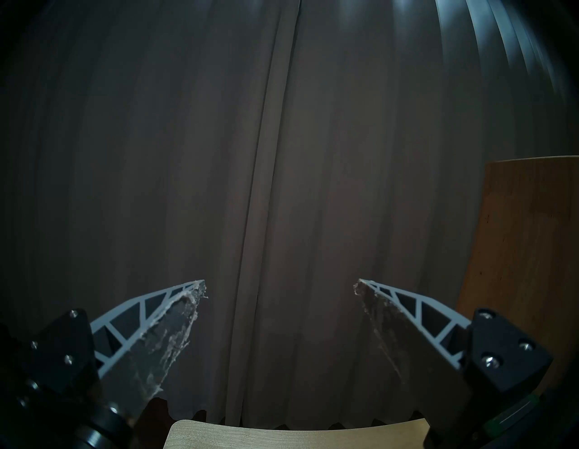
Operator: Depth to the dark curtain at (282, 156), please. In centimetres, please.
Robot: Maybe 76.4 centimetres.
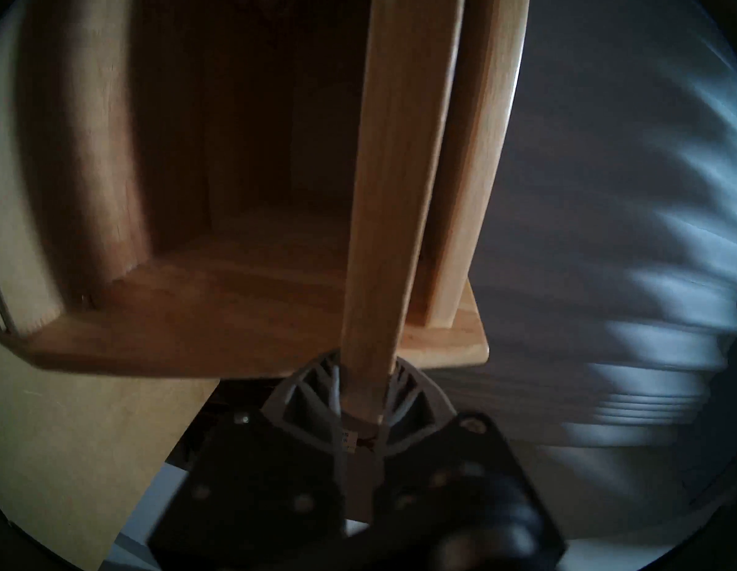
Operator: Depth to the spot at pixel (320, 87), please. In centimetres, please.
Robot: Maybe 34.6 centimetres.
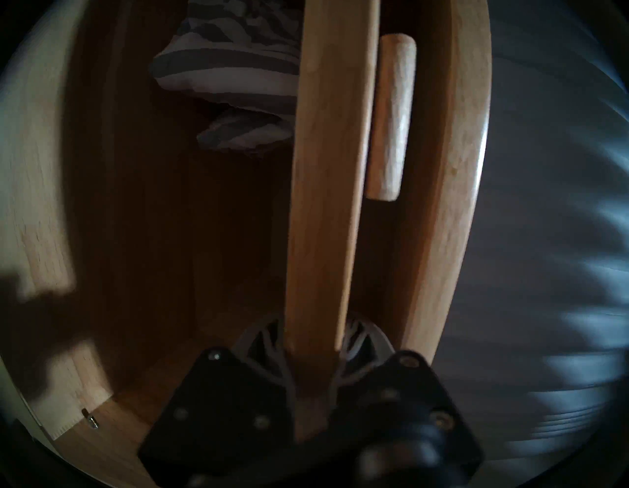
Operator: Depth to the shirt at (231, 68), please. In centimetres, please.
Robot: Maybe 13.5 centimetres.
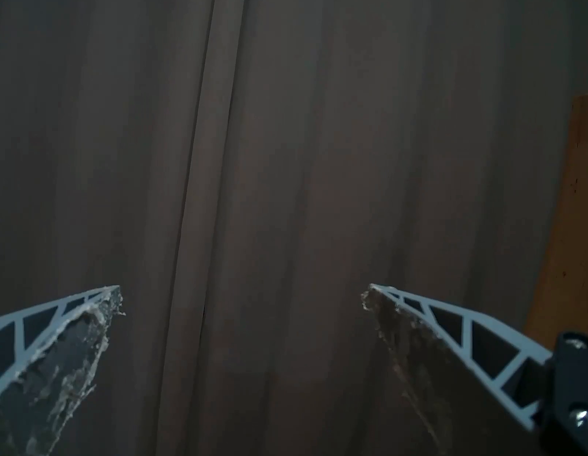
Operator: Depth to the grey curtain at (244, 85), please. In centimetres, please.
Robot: Maybe 73.2 centimetres.
